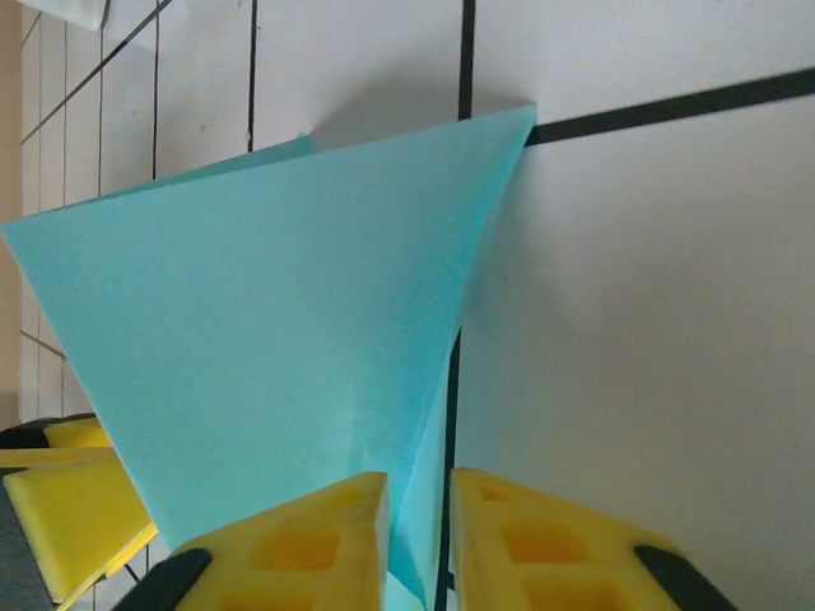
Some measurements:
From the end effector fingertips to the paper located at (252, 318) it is 6.3 centimetres.
